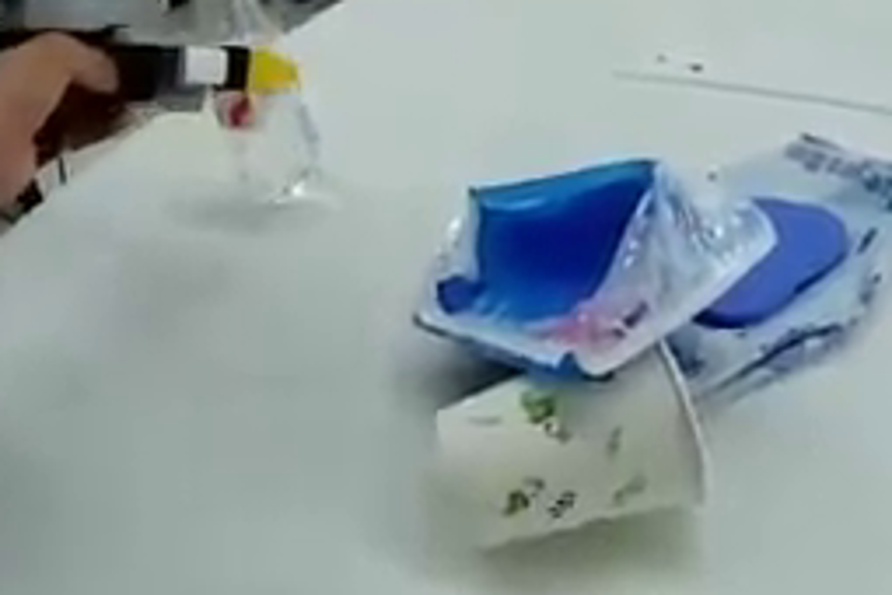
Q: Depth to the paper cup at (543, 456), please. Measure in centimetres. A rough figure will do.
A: 23 cm
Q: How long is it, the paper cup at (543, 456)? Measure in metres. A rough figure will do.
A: 0.08 m
